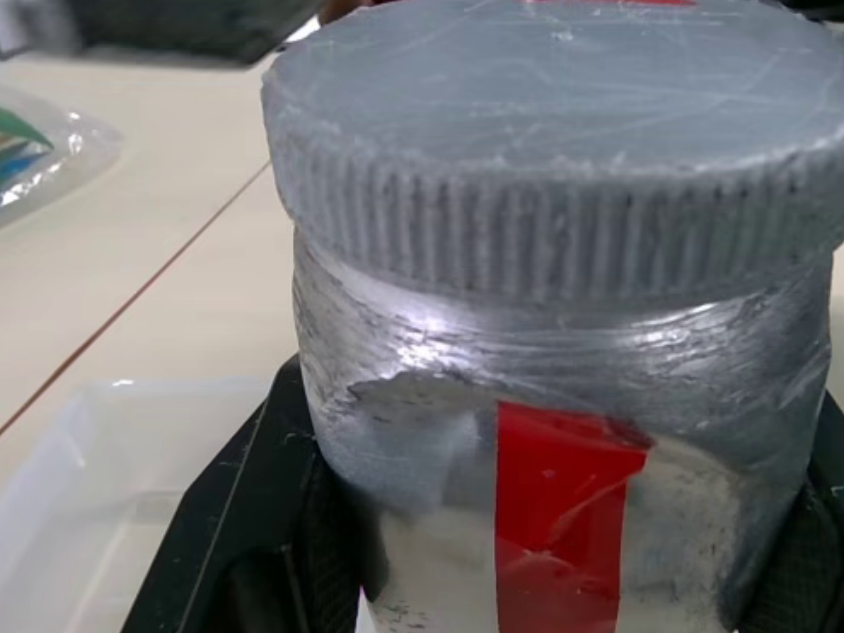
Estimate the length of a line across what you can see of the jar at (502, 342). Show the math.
True span ≈ 4.7 cm
Opposite edges: (300, 342), (827, 342)
Apparent span = 827 − 300 = 527 px
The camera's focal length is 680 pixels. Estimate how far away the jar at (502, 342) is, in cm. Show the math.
Depth = focal length × true span / apparent span = 680 × 4.7 / 527 = 6.1 cm
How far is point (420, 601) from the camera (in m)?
0.068
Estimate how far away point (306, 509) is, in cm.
6.1
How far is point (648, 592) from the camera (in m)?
0.062
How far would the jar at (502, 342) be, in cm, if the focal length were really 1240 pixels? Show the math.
Depth = focal length × true span / apparent span = 1240 × 4.7 / 527 = 11.1 cm
